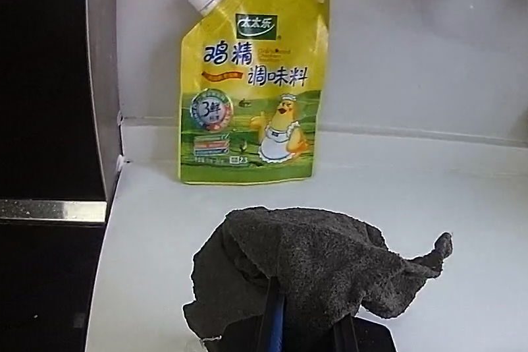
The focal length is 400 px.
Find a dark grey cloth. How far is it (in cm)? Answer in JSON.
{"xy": [333, 265], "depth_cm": 11.3}
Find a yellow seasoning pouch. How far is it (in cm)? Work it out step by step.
Pixel: (257, 54)
Edge pixels: (180, 82), (321, 85)
Size in the image = √((321 − 180)² + (85 − 82)²) = 141 px
Physical size ≈ 12.2 cm
Depth = focal length × physical size ÷ size in the image = 400 × 12.2 ÷ 141 = 34.6 cm
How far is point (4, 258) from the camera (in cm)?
24.6
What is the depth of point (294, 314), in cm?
10.7
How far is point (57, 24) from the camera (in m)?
0.211
